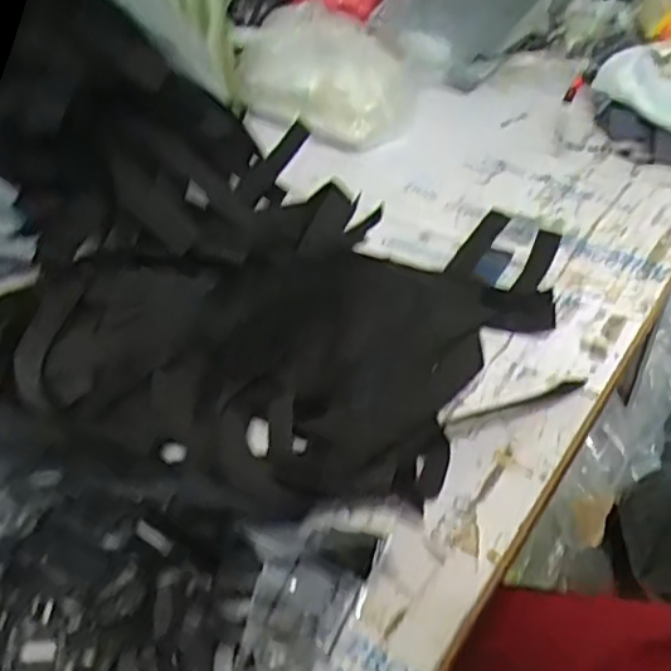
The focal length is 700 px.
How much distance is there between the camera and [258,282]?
1.868 feet

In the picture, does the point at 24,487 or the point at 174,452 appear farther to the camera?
the point at 174,452

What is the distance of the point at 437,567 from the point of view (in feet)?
1.413

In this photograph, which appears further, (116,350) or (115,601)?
(116,350)

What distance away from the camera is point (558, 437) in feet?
1.681

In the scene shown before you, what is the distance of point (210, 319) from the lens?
51.6cm

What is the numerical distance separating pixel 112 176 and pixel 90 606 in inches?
11.95

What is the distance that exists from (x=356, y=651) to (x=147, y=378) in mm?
227

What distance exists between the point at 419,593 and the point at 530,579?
0.510 meters

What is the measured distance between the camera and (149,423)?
1.592ft

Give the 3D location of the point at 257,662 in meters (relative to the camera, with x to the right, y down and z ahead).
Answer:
(-0.042, 0.175, 0.374)

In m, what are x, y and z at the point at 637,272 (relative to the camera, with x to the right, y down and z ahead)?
(0.282, -0.059, 0.658)

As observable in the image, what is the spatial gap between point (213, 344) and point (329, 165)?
0.388 m

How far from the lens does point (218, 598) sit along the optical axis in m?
0.400

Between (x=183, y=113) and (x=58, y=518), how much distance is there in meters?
0.319

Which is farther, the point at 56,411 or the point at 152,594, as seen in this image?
the point at 56,411

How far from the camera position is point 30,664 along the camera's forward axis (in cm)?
39.2

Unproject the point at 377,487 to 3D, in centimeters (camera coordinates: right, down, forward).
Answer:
(2.8, 10.3, 47.6)

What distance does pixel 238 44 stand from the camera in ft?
2.873

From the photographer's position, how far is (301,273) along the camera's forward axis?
59.2 centimetres

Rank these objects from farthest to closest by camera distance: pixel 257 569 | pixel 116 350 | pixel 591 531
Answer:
pixel 591 531 → pixel 116 350 → pixel 257 569

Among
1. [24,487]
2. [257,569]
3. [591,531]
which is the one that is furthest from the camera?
[591,531]

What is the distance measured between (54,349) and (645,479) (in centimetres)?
70.8
